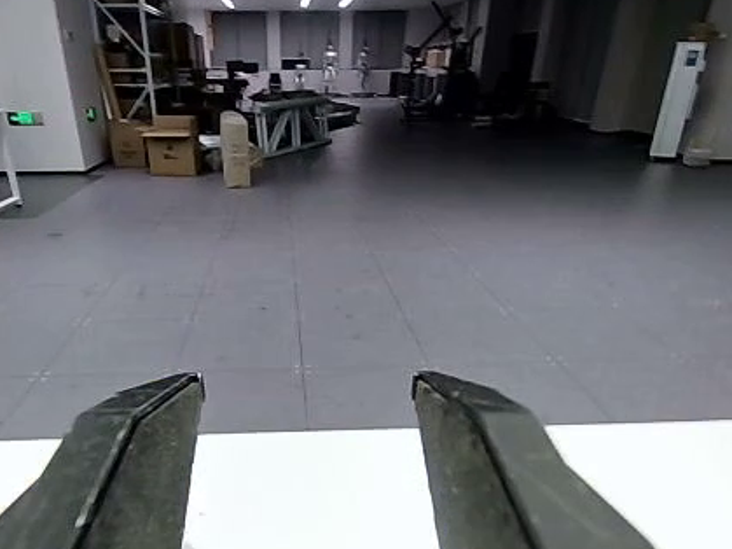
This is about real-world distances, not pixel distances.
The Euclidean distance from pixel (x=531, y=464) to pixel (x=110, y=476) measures 5.1 cm.
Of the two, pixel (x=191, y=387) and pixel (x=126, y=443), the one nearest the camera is pixel (x=126, y=443).
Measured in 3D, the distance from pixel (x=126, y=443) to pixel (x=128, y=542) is 1.2 cm.
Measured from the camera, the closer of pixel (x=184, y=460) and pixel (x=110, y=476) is pixel (x=110, y=476).
